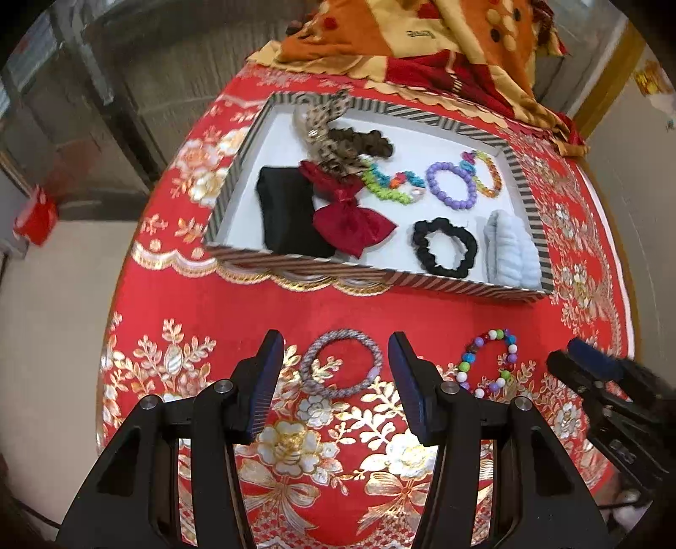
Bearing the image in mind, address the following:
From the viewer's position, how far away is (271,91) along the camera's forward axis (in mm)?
327

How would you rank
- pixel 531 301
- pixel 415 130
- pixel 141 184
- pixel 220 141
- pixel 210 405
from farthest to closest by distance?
pixel 141 184 → pixel 415 130 → pixel 220 141 → pixel 531 301 → pixel 210 405

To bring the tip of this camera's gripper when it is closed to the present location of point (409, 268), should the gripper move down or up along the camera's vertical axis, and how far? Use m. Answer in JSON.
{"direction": "up", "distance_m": 0.041}

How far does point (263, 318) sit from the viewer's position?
8.06 inches

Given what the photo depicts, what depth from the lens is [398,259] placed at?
228 millimetres

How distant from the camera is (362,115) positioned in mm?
289

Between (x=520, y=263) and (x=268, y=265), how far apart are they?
0.746 feet

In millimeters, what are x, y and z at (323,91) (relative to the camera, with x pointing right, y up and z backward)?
(-17, 288, -331)

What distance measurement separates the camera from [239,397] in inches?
2.95

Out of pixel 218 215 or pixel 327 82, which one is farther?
pixel 327 82

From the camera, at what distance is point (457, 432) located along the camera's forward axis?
57 mm

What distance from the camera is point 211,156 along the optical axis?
0.861 feet

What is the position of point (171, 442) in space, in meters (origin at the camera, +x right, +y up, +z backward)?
(-0.054, -0.055, -0.061)

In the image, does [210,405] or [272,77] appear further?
[272,77]

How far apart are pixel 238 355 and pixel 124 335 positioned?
0.119m

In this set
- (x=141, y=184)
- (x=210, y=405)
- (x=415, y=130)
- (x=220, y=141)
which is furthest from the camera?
(x=141, y=184)

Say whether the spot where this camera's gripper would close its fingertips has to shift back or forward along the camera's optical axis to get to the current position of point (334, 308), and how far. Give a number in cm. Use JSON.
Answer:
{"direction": "forward", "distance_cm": 8.1}

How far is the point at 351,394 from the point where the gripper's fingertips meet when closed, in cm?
8.2

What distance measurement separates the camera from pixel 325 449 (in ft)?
0.559

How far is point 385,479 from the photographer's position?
0.162 metres

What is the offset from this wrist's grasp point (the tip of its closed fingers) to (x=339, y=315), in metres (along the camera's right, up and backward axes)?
(0.004, 0.003, -0.080)

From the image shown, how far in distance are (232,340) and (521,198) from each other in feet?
1.157

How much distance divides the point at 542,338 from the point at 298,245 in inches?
10.64

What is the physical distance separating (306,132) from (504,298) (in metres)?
0.271

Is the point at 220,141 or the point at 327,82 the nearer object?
the point at 220,141

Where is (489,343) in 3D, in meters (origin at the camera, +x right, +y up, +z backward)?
(0.146, -0.063, -0.208)

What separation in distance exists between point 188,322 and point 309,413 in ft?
0.416
